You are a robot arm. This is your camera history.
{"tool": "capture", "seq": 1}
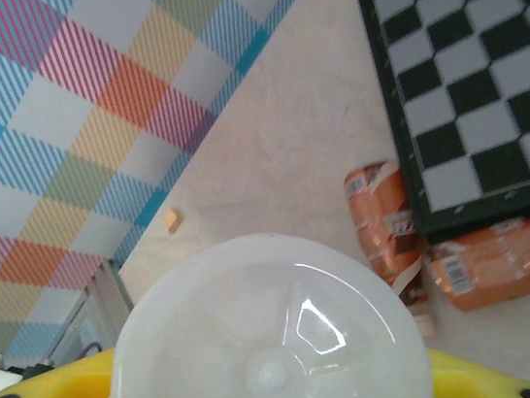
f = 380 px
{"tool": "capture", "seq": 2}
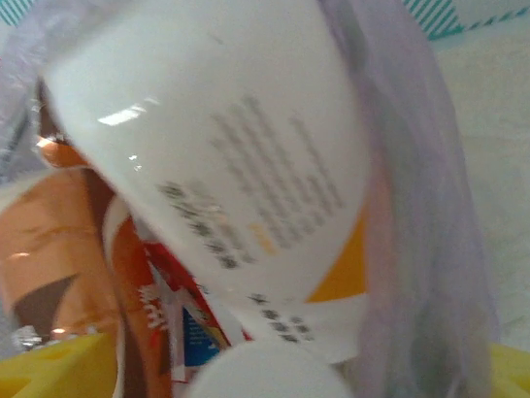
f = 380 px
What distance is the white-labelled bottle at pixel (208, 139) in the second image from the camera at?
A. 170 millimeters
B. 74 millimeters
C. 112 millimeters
B.
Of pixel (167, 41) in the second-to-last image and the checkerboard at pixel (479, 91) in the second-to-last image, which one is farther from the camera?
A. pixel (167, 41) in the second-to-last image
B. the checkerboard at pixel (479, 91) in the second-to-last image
A.
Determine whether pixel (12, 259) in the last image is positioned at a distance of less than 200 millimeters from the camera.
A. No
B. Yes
B.
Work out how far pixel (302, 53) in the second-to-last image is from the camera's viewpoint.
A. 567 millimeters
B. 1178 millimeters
A.
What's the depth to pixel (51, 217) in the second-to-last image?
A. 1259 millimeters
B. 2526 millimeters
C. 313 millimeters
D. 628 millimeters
D.
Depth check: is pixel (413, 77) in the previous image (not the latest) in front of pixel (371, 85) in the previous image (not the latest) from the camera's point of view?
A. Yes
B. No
A.
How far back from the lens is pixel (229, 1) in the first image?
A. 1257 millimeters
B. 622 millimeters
B.
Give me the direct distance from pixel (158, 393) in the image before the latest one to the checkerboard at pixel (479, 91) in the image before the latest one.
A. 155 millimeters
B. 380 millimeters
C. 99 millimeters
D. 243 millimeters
B.
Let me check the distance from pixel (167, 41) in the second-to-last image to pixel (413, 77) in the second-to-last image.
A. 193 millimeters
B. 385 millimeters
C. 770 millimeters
B.
